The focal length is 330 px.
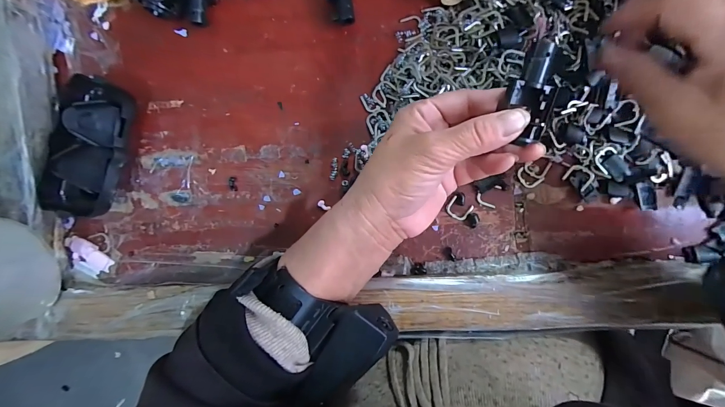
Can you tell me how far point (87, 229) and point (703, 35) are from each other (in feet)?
1.419

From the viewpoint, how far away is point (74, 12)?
0.286 m

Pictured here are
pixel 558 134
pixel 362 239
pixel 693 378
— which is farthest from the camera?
pixel 693 378

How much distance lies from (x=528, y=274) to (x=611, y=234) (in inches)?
2.88

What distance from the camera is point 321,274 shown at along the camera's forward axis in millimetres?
196

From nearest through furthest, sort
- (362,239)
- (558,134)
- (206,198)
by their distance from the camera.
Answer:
(362,239), (558,134), (206,198)

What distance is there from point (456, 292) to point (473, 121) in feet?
0.464

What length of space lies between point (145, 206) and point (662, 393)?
0.459m

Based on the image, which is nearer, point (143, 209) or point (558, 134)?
point (558, 134)

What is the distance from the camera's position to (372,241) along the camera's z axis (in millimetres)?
198

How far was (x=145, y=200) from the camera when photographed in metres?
0.283

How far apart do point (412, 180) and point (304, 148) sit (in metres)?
0.124

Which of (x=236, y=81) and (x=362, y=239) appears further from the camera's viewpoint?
(x=236, y=81)

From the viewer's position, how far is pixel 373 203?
186 mm

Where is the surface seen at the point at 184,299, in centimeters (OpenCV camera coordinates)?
(-14.6, 7.9, 26.8)

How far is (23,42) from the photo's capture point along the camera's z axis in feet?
0.862

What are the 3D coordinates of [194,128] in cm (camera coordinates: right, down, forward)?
(-14.1, -6.3, 27.3)

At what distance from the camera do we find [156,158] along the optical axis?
0.281 meters

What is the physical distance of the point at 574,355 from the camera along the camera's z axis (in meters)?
0.245

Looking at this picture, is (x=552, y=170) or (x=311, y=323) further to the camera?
(x=552, y=170)

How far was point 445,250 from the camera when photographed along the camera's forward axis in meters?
0.269

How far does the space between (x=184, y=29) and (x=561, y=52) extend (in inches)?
11.86

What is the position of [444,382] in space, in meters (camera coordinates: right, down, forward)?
(0.058, 0.127, 0.232)
